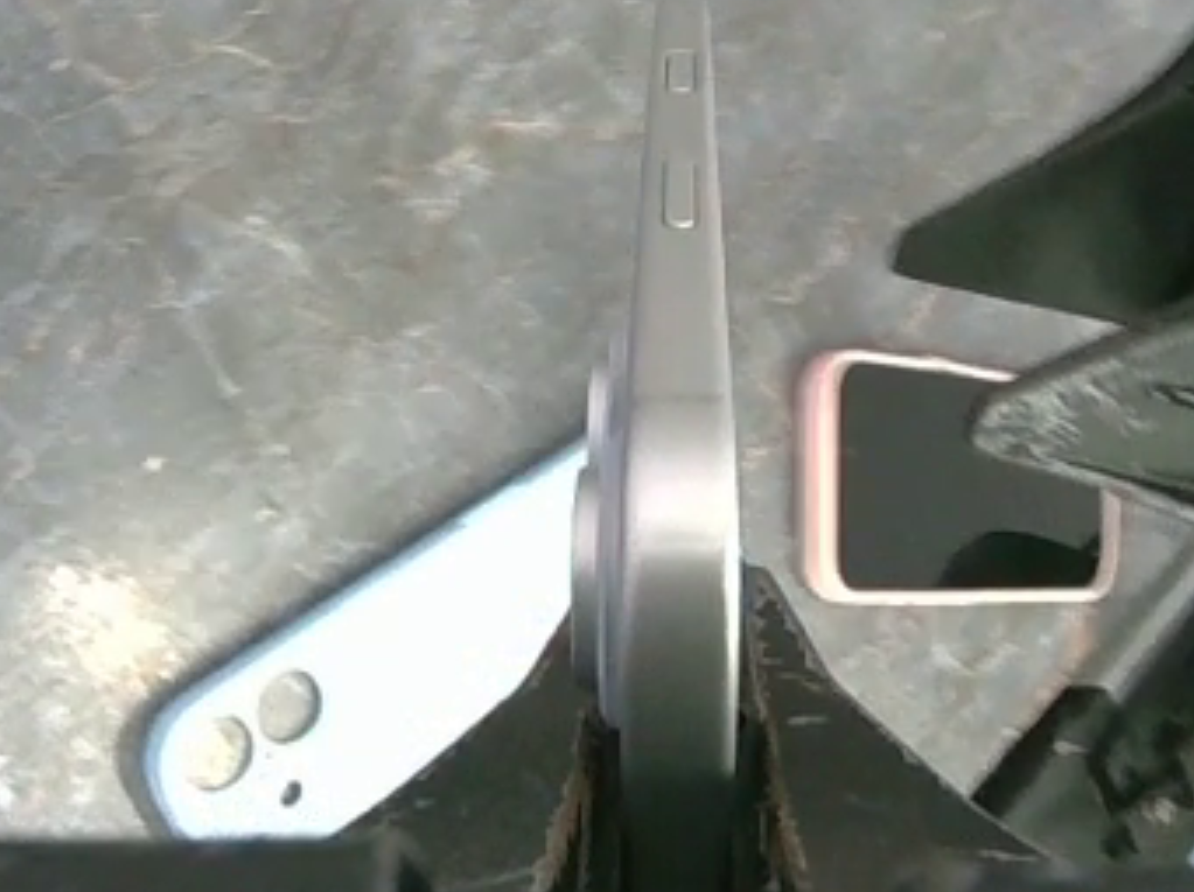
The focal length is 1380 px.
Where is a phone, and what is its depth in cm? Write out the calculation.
Pixel: (915, 522)
Edges: (959, 365), (959, 603)
Size in pixels = 603 - 365 = 238 px
Real size ≈ 7.6 cm
Distance = focal length × real size / size in pixels = 1380 × 7.6 / 238 = 44.1 cm
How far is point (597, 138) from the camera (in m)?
0.367
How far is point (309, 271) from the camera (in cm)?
31.0
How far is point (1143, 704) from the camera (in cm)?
51.0
